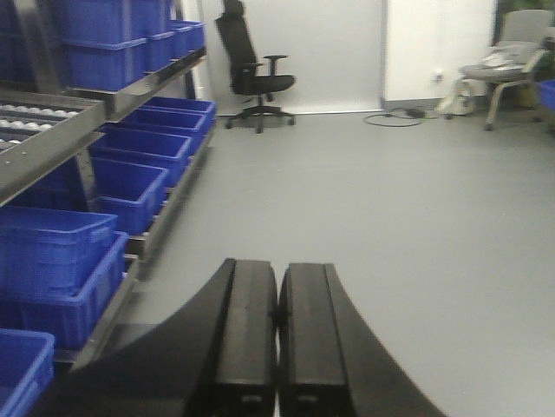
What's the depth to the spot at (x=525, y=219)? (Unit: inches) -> Approx. 79.9in.
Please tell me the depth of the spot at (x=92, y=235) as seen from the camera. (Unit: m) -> Approx. 1.117m.
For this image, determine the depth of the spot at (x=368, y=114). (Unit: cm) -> Approx. 409.8cm.
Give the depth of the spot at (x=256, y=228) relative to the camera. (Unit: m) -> Approx. 2.208m.
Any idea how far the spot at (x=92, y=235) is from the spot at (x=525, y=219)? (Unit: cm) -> Approx. 190.5cm.
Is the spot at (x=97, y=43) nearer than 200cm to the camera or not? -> Yes.
